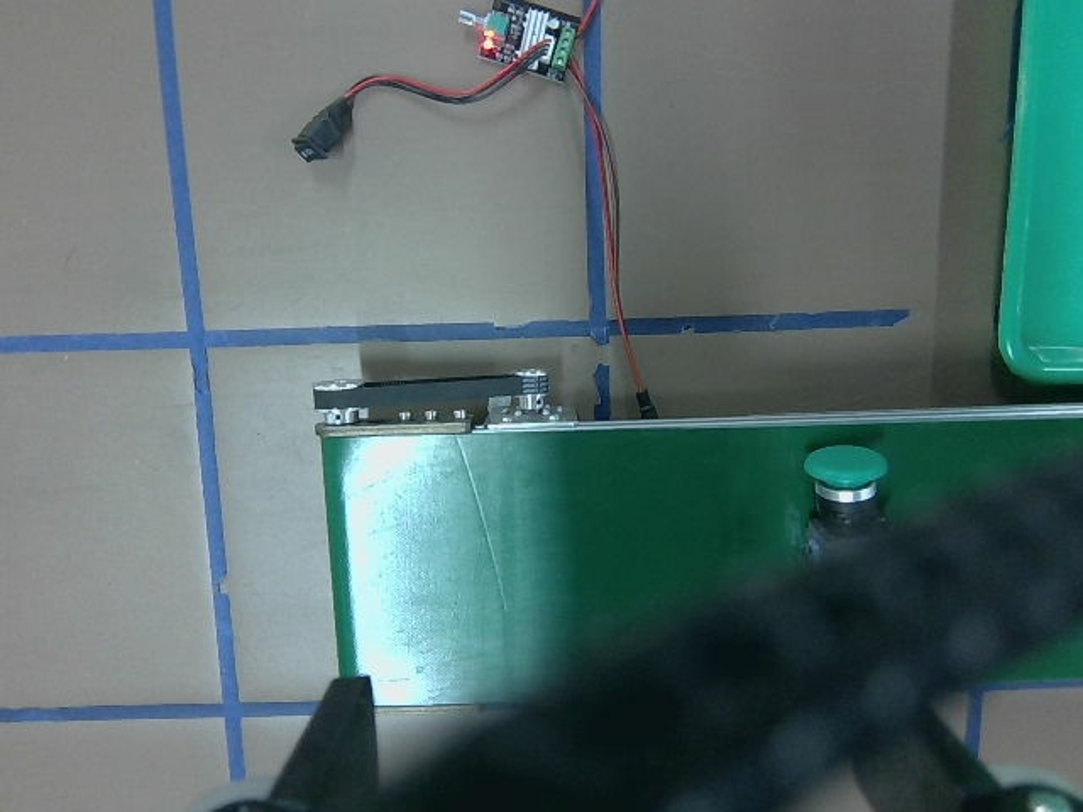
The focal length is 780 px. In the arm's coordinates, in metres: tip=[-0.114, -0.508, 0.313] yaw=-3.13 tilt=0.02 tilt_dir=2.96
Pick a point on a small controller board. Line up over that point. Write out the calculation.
Small controller board: pixel (513, 26)
Going straight down, the gripper lands at: (564, 463)
Offset right in the image ~ -0.020 m
Offset up in the image ~ 0.237 m
Image right, in the arm's axes = (cos(yaw), sin(yaw)) = (cos(-3.13), sin(-3.13)) = (-1.000, -0.012)
Image up, in the arm's axes = (-sin(yaw), cos(yaw)) = (0.012, -1.000)
Move = offset right * image right + offset up * image up = -0.020 * (-1.000, -0.012) + 0.237 * (0.012, -1.000) = (0.023, -0.237) m
New position = tip + move = (-0.114, -0.508) + (0.023, -0.237) = (-0.091, -0.745) m
Length of the move = sqrt(0.023**2 + (-0.237)**2) = 0.238 m
Lined up before the move (within 0.02 m)? 0.238 >= 0.02, so no
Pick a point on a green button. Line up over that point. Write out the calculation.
Green button: pixel (840, 466)
Going straight down, the gripper lands at: (564, 463)
Offset right in the image ~ 0.137 m
Offset up in the image ~ -0.002 m
Image right, in the arm's axes = (cos(yaw), sin(yaw)) = (cos(-3.13), sin(-3.13)) = (-1.000, -0.012)
Image up, in the arm's axes = (-sin(yaw), cos(yaw)) = (0.012, -1.000)
Move = offset right * image right + offset up * image up = 0.137 * (-1.000, -0.012) + (-0.002) * (0.012, -1.000) = (-0.137, 0.000) m
New position = tip + move = (-0.114, -0.508) + (-0.137, 0.000) = (-0.251, -0.508) m
Length of the move = sqrt((-0.137)**2 + 0.000**2) = 0.137 m
Lined up before the move (within 0.02 m)? 0.137 >= 0.02, so no
